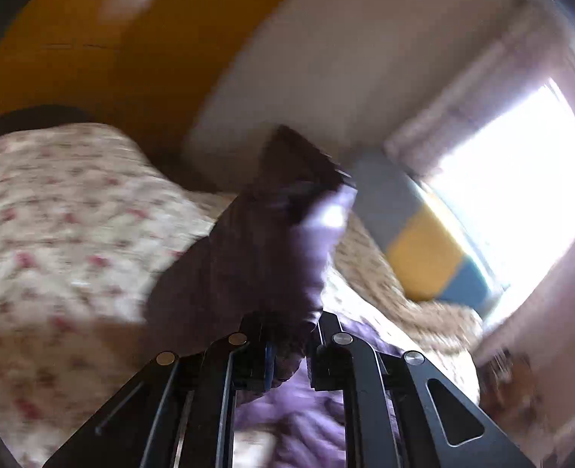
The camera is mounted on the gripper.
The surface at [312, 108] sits 112.0 centimetres from the camera.
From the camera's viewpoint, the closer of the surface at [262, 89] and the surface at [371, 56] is the surface at [371, 56].
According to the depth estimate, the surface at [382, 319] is 70.1 centimetres from the camera.
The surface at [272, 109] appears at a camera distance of 118.0 centimetres.
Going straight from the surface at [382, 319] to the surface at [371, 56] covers 124.7 centimetres.
